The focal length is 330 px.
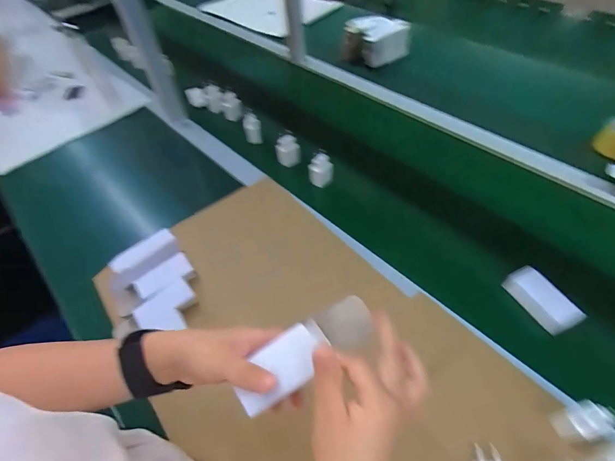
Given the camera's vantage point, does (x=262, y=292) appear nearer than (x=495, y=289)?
Yes

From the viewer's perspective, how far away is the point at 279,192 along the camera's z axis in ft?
2.10

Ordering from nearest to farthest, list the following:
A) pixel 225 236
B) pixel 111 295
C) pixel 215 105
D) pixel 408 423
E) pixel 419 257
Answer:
pixel 408 423, pixel 111 295, pixel 225 236, pixel 419 257, pixel 215 105

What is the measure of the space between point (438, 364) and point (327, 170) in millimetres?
412

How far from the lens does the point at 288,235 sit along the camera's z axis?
0.64 m

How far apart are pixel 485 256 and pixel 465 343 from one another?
11.93 inches

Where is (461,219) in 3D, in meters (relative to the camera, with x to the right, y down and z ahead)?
(0.325, -0.023, 0.698)

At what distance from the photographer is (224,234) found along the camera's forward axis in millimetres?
658

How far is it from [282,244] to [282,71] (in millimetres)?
697

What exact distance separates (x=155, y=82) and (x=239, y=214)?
2.228 ft

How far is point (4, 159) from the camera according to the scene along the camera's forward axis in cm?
102.9

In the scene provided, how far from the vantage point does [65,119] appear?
1.01 meters

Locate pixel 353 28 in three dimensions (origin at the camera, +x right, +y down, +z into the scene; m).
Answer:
(0.133, -0.591, 0.960)

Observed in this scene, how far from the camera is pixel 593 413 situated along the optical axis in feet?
1.24

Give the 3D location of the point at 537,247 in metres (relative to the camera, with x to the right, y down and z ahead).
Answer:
(0.467, 0.034, 0.670)

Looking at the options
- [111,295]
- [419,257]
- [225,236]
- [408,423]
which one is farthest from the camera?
[419,257]

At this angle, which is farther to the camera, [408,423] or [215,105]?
[215,105]

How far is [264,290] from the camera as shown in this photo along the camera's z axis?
2.096 feet

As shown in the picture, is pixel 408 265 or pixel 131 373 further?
pixel 408 265

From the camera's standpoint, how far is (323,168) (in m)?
0.68

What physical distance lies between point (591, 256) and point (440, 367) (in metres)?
0.43

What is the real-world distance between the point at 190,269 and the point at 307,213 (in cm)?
23.2

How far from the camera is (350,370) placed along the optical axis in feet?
0.81
